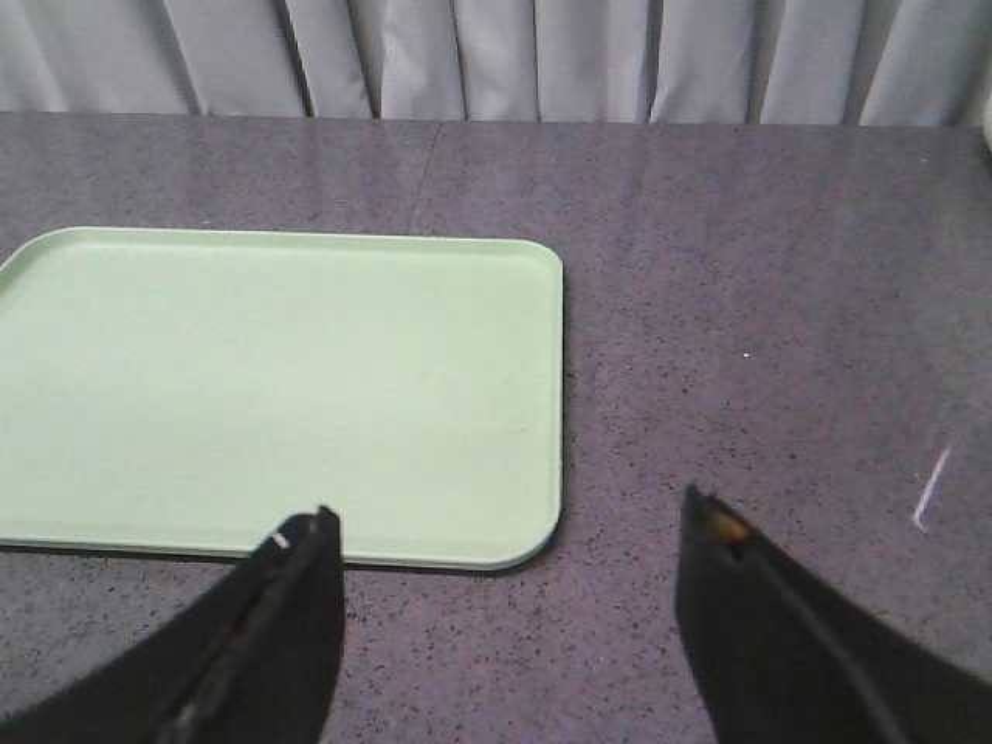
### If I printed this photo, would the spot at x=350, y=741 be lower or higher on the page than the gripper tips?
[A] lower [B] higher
A

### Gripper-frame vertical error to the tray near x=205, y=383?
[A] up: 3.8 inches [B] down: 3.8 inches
B

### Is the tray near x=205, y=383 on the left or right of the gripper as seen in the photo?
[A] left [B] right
A

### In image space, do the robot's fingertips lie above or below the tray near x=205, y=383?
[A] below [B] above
A

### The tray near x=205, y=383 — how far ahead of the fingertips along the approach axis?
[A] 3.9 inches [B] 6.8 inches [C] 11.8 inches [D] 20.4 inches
C

